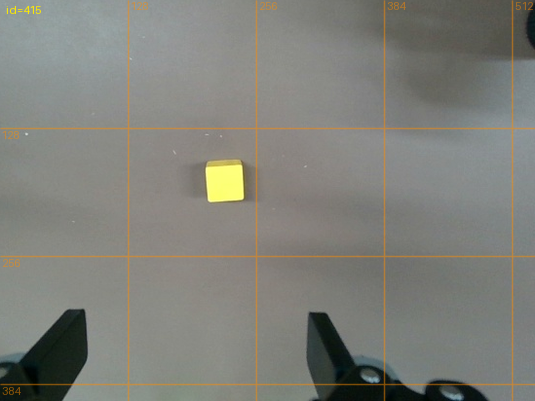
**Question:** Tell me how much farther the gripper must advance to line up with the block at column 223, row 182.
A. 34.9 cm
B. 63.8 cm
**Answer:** A.

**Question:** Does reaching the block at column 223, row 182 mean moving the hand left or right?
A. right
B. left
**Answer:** A.

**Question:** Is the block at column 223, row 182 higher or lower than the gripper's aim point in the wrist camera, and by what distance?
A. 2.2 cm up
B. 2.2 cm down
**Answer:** A.

